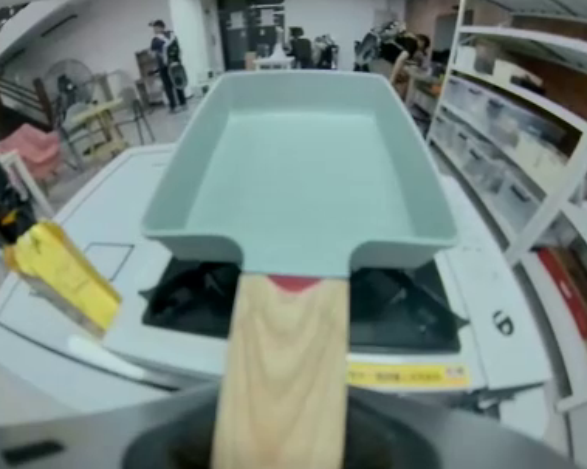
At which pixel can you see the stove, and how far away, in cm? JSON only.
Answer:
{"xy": [417, 311], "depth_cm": 13.7}

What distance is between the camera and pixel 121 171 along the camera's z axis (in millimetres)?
485

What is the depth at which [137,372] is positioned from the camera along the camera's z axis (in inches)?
7.18

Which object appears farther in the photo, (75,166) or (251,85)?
(75,166)

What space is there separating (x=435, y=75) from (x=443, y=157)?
195.6 cm

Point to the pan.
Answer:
(299, 178)

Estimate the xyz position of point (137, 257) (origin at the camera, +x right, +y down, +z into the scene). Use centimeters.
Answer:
(-22.0, 2.8, 28.7)

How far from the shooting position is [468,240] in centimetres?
19.6

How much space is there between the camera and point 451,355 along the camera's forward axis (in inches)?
4.64

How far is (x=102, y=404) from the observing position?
0.154 meters

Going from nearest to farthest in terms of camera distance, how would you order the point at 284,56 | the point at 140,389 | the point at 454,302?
the point at 454,302
the point at 140,389
the point at 284,56

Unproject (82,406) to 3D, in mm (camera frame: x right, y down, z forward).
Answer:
(-220, 172, 148)

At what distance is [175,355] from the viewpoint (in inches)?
4.75

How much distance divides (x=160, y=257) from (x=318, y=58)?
4.377 m

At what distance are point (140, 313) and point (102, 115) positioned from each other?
132.54 inches

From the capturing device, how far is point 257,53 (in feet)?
11.919

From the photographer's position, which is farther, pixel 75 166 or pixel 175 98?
pixel 175 98

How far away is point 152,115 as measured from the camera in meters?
4.073

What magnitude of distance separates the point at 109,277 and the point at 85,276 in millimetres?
137
